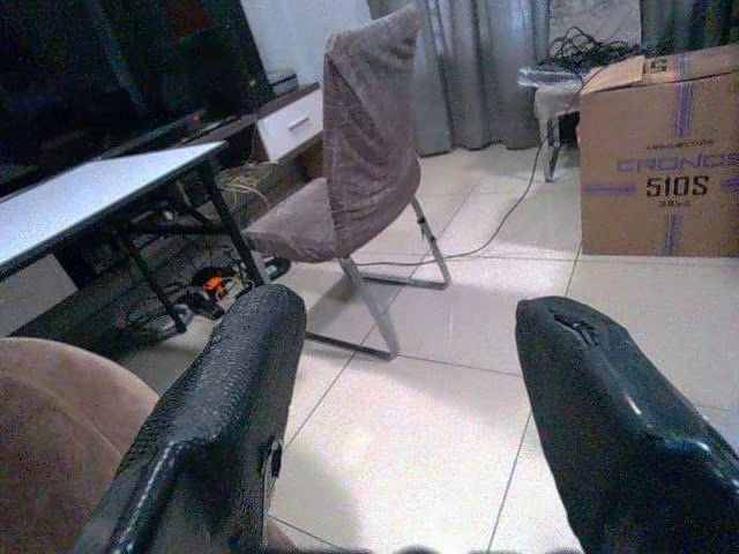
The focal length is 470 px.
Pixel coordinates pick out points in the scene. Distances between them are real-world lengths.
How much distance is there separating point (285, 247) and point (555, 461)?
1220mm

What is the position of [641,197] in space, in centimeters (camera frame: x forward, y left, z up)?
(131.3, -75.4, 22.1)

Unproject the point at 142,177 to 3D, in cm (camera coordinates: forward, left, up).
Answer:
(107.8, 52.8, 22.9)

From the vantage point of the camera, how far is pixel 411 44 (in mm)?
1080

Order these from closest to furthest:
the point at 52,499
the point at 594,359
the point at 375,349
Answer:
1. the point at 594,359
2. the point at 52,499
3. the point at 375,349

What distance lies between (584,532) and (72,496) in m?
0.59

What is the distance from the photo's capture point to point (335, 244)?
116.4 cm

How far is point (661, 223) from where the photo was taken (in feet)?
4.35

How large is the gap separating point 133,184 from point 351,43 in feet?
1.86

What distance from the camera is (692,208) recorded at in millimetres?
1266

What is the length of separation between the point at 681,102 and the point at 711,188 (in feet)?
0.81

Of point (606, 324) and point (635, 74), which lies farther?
point (635, 74)

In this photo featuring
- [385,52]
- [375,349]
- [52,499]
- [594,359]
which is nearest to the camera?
[594,359]

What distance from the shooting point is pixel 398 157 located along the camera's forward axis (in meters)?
1.17

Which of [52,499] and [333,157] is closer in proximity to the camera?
[52,499]

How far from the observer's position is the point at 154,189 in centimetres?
103.5

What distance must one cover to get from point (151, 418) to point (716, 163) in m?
1.46

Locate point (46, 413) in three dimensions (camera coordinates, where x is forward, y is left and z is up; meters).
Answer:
(0.525, 0.364, -0.153)

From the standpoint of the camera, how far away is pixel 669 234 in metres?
1.33

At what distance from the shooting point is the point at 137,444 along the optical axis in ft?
0.20

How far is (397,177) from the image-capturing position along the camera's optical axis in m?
1.20

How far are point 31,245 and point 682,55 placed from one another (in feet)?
5.49

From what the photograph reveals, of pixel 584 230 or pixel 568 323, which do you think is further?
pixel 584 230
